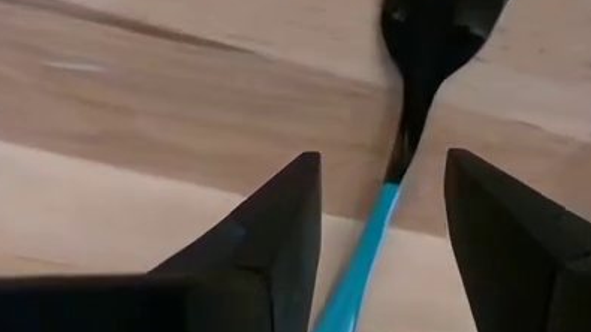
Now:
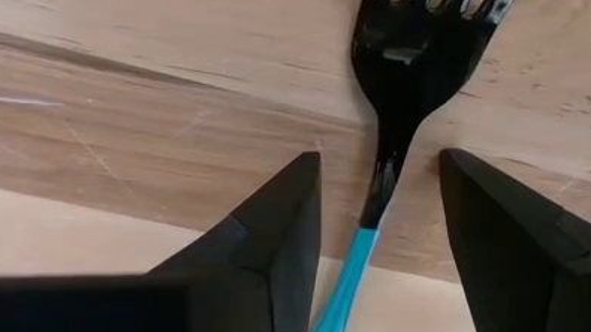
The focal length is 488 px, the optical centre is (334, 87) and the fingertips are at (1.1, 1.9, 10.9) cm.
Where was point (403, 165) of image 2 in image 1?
[424, 128]
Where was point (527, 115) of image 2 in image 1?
[534, 80]
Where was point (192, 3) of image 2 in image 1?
out of view
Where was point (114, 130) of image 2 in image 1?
[157, 94]
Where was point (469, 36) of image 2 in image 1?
[484, 6]
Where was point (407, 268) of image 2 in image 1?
[426, 230]
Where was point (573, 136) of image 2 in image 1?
[576, 100]
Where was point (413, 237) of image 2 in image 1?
[433, 200]
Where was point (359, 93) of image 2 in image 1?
[387, 58]
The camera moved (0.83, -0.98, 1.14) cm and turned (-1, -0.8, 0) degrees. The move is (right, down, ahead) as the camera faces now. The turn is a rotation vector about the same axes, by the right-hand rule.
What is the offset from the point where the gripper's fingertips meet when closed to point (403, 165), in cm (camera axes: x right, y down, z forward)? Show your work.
In image 1: (424, 128)
Lens distortion: small
Corrected for the turn = (424, 128) rotated by (1, 0.8, 0) degrees = (431, 120)
Disparity in y = 120 - 165 = -45 px
Pixels from centre = 120 - 87 = 33 px
Depth = (focal length · move down - pixels from centre · move ahead) / disparity = (488 · (-0.98) - 33 · 1.14) / (-45) = (-478.24 - 37.62) / (-45) = -515.86 / (-45) = 11.5 cm
Right of the camera = (x - centre x) · depth / focal length = (403 - 334) · 11.5 / 488 = 1.6 cm
Down from the camera = (y - centre y) · depth / focal length = (165 - 87) · 11.5 / 488 = 1.8 cm
Offset = (right, down, depth) - fingertips = (1.6, 1.8, 11.5) - (1.1, 1.9, 10.9) = (0.5, -0.1, 0.6) cm
Between the fingers? maybe
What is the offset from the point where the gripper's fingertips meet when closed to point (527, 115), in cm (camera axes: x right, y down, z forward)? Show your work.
In image 1: (534, 80)
Lens distortion: small
Corrected for the turn = (534, 80) rotated by (1, 0.8, 0) degrees = (542, 71)
Disparity in y = 71 - 115 = -44 px
Pixels from centre = 71 - 87 = -16 px
Depth = (focal length · move down - pixels from centre · move ahead) / disparity = (488 · (-0.98) - (-16) · 1.14) / (-44) = (-478.24 - (-18.24)) / (-44) = -460 / (-44) = 10.5 cm
Right of the camera = (x - centre x) · depth / focal length = (527 - 334) · 10.5 / 488 = 4.2 cm
Down from the camera = (y - centre y) · depth / focal length = (115 - 87) · 10.5 / 488 = 0.6 cm
Offset = (right, down, depth) - fingertips = (4.2, 0.6, 10.5) - (1.1, 1.9, 10.9) = (3.1, -1.3, -0.4) cm
Between the fingers? maybe
